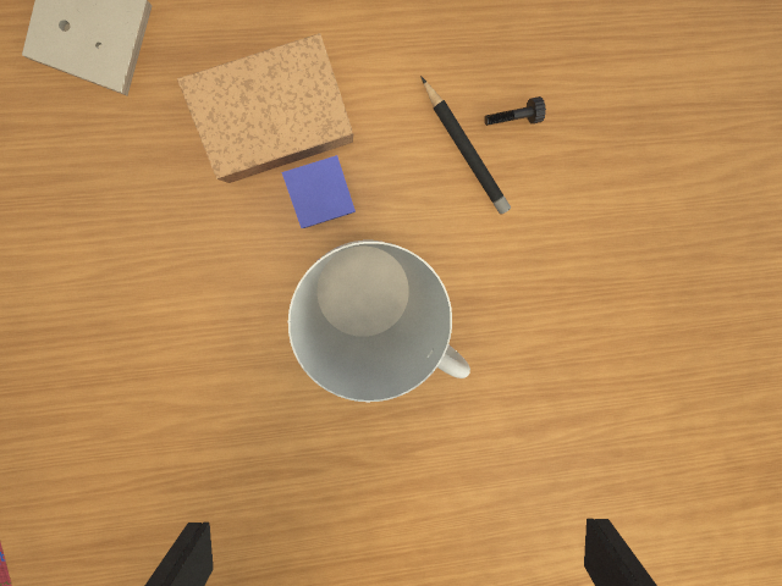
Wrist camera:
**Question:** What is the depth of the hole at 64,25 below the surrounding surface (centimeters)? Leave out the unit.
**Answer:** 0.6

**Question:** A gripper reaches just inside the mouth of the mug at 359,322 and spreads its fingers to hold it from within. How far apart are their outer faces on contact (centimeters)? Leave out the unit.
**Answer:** 9.1

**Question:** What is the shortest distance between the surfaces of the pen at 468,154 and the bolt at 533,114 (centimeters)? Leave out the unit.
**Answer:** 1.7

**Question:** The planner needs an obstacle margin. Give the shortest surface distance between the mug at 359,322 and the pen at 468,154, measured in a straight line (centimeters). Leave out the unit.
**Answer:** 8.8

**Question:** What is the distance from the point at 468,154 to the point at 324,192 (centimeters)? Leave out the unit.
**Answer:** 12.0

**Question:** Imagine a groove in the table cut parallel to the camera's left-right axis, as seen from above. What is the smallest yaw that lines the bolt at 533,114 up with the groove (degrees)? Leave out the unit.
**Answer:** 12

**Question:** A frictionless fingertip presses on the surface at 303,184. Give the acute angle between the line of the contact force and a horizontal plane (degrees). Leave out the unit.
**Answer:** 90

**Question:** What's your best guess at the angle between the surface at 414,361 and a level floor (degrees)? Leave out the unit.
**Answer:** 88

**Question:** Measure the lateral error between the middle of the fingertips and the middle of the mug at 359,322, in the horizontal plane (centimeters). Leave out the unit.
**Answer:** 1.9

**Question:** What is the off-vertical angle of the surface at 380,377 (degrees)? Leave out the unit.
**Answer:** 2

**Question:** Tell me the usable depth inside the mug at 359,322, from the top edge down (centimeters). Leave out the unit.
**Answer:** 11.7

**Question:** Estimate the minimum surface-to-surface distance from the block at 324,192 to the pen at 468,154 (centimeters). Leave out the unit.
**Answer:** 8.5

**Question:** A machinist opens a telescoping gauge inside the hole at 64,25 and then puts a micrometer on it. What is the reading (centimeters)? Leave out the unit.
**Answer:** 0.7

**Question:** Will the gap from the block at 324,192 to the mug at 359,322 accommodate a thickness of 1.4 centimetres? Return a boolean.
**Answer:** True

